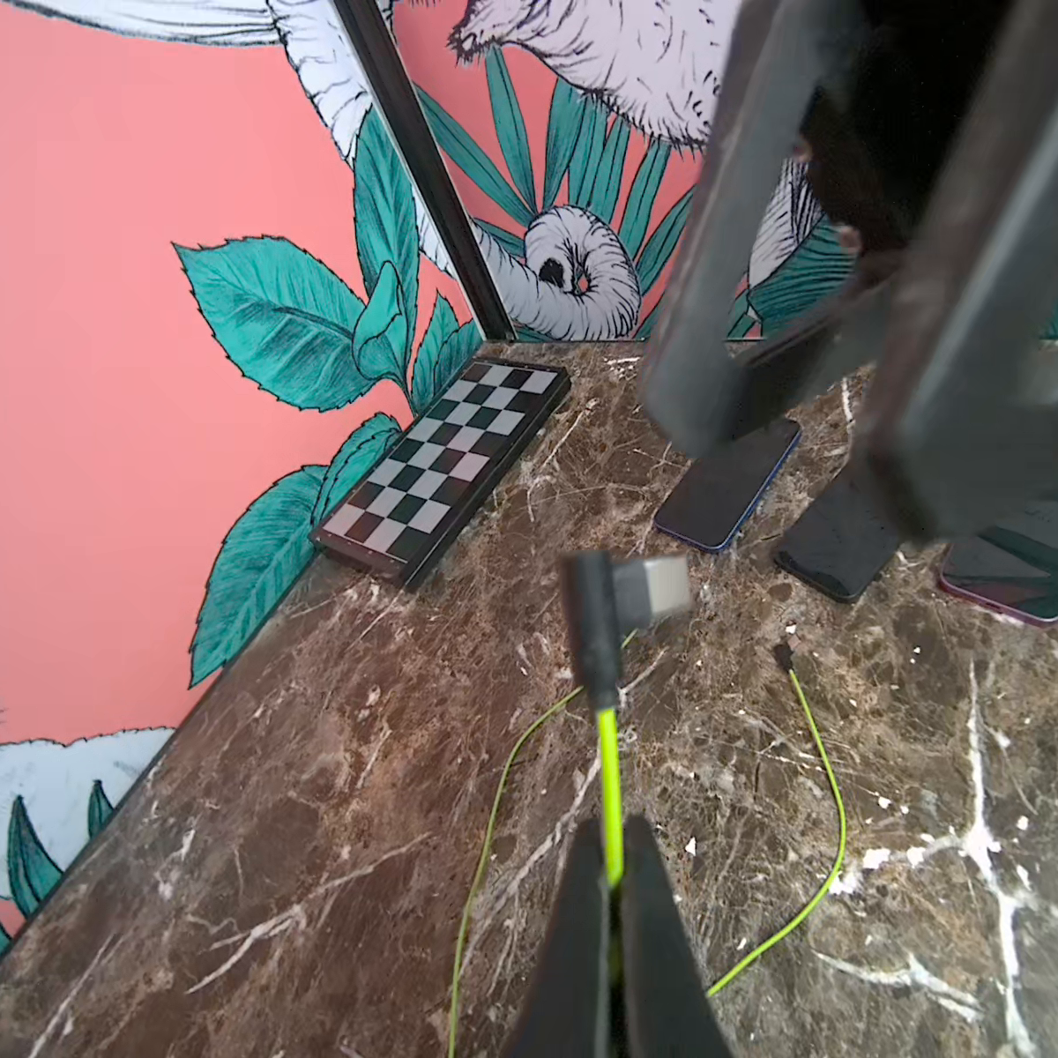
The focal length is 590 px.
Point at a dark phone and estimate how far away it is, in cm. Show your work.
Location: (838, 545)
Edges: (807, 507), (880, 570)
Apparent span = sqrt((880 - 807)^2 + (570 - 507)^2) = 96 px
Actual span: about 7.1 cm
Distance from the camera = focal length * actual span / apparent span = 590 * 7.1 / 96 = 43.6 cm
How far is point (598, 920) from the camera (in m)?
0.07
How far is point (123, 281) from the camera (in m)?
0.48
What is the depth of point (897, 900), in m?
0.30
